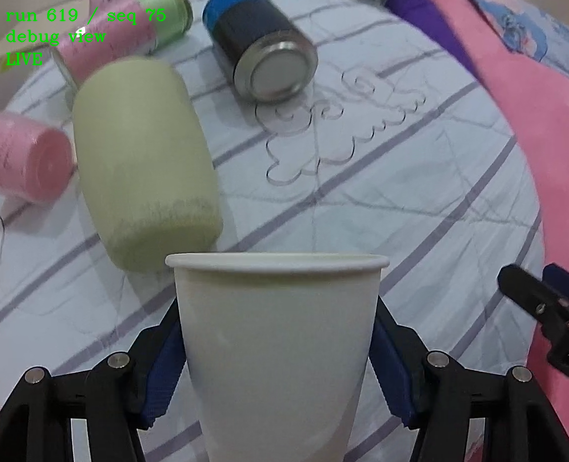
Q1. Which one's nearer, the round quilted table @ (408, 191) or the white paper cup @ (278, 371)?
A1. The white paper cup.

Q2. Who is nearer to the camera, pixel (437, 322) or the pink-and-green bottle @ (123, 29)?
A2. Should be pixel (437, 322).

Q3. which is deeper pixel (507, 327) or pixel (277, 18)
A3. Looks like pixel (277, 18).

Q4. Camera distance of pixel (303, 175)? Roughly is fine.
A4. The depth is 8 inches.

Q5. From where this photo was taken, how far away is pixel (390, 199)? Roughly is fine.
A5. 7 inches.

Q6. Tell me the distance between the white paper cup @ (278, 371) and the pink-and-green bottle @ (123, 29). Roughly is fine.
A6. Around 11 inches, point to point.

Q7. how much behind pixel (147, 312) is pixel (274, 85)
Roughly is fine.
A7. Pixel (274, 85) is farther by 2 inches.

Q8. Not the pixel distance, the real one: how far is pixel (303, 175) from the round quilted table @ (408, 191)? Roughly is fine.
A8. They're about 3 inches apart.

